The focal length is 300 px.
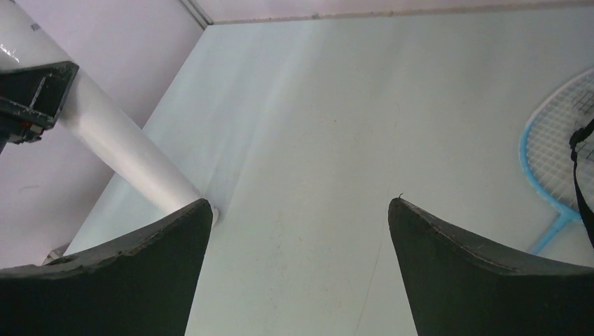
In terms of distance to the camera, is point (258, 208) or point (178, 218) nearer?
point (178, 218)

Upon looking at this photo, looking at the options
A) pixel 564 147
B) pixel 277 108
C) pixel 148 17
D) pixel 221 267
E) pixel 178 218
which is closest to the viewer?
pixel 178 218

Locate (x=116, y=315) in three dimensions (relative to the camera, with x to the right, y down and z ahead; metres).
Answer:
(-0.045, 0.036, 0.074)

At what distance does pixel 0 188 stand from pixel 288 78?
634 millimetres

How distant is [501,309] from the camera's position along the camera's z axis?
0.065 m

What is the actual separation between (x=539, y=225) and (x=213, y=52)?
0.775m

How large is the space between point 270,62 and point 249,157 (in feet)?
0.799

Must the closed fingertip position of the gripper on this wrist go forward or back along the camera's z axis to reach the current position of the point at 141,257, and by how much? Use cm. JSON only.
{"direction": "back", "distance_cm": 6.4}

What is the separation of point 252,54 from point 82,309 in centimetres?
72.7

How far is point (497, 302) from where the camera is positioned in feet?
0.217

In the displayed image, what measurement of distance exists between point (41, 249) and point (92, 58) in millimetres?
461

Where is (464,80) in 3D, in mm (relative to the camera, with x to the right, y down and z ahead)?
(255, -135, 462)

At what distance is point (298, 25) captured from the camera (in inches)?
27.43

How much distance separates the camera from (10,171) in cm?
61.9

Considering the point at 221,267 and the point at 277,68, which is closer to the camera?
the point at 221,267

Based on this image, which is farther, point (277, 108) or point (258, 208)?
point (277, 108)

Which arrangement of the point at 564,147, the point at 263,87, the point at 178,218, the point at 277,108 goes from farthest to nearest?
the point at 263,87, the point at 277,108, the point at 564,147, the point at 178,218

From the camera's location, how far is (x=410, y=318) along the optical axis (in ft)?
1.174

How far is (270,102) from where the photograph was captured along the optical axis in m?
0.620

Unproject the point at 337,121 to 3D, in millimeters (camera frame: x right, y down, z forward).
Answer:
(66, -82, 530)

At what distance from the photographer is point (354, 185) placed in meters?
0.463

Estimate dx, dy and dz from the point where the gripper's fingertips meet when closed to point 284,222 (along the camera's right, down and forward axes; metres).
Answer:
(-0.023, 0.069, 0.336)

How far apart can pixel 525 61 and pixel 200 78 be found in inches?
26.51

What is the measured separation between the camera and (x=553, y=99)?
392 mm

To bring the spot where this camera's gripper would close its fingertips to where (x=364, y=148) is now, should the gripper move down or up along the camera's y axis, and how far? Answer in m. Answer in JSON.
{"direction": "up", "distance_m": 0.050}

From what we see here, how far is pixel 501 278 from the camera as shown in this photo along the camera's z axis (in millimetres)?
64

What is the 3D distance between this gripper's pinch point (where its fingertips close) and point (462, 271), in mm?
83
